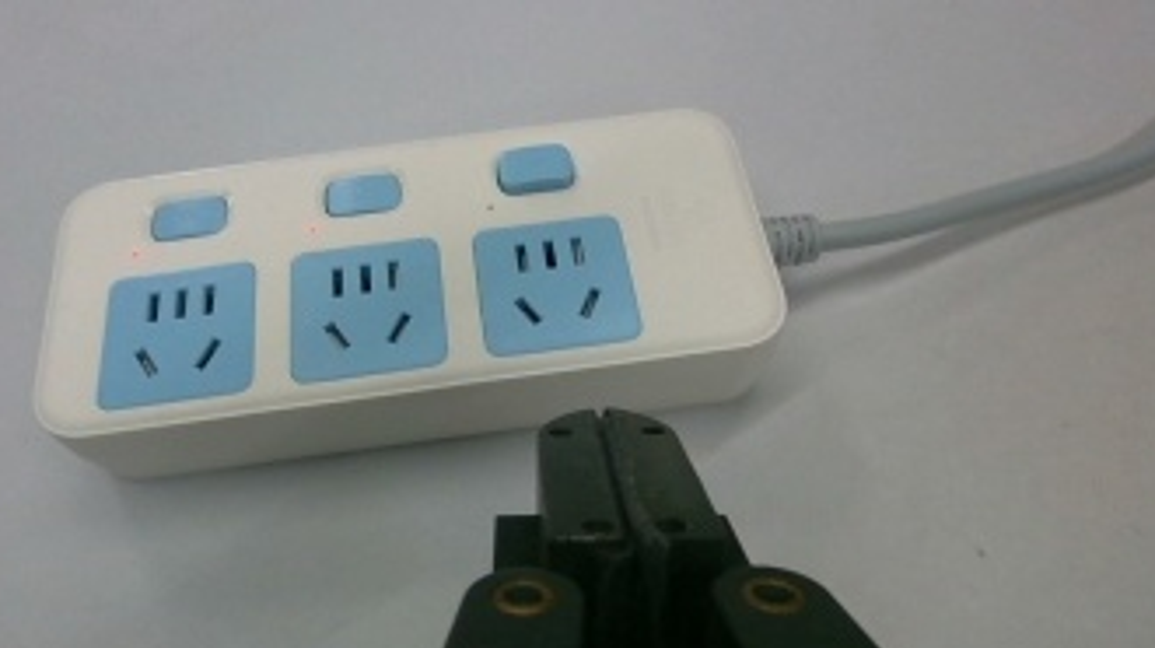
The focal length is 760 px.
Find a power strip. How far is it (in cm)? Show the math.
Location: (470, 285)
Endpoints: (45, 340), (763, 246)
Size in the image = √((763 − 45)² + (340 − 246)²) = 724 px
True size ≈ 16.2 cm
Distance = focal length × true size ÷ size in the image = 760 × 16.2 ÷ 724 = 17.0 cm
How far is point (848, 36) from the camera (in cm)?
24.0
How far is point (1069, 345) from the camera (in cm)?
19.3
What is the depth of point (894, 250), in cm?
20.6
